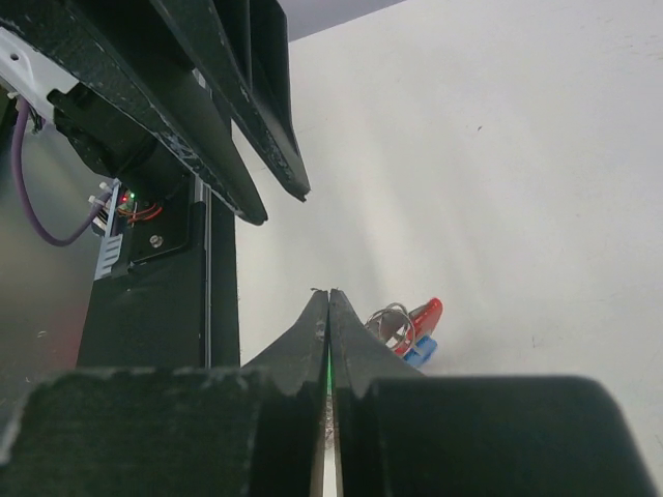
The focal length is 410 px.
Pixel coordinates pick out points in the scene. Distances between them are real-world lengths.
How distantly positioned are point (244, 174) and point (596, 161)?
1.150 ft

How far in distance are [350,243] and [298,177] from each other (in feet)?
0.805

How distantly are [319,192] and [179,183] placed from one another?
6.63 inches

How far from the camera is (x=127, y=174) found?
0.420 meters

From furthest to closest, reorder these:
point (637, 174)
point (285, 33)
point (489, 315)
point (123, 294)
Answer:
point (123, 294) → point (637, 174) → point (489, 315) → point (285, 33)

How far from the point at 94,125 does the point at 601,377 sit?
0.442m

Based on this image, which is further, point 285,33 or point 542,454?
point 285,33

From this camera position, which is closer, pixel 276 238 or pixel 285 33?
pixel 285 33

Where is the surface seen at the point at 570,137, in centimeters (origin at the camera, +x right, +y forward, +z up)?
(22.4, 37.7, 11.0)

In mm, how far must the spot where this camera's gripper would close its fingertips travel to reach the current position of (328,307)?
22

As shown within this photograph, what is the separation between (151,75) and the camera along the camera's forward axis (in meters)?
0.115

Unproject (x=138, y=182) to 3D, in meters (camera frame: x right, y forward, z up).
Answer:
(-0.209, 0.432, 0.077)

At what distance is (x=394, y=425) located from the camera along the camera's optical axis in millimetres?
31

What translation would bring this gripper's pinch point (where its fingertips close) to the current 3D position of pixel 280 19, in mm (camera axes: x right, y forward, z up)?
(-19, 4, 107)

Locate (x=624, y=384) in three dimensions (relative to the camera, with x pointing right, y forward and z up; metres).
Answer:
(0.191, 0.262, -0.086)

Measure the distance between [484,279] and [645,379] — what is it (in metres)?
0.121

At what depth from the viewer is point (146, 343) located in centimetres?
37.2

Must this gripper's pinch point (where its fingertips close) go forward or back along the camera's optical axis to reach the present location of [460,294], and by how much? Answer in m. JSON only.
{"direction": "forward", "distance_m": 0.175}

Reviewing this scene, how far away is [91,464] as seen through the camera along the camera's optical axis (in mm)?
29

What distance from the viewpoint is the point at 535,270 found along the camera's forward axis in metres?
0.318

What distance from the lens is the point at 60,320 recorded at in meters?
0.417

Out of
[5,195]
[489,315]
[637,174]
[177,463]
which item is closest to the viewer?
[177,463]

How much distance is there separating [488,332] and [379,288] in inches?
3.66

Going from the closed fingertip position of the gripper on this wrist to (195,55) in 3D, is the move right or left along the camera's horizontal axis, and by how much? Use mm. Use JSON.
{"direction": "left", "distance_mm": 37}

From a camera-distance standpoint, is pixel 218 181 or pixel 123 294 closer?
pixel 218 181

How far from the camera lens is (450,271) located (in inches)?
13.25

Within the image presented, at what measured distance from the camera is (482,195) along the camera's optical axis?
0.368 metres
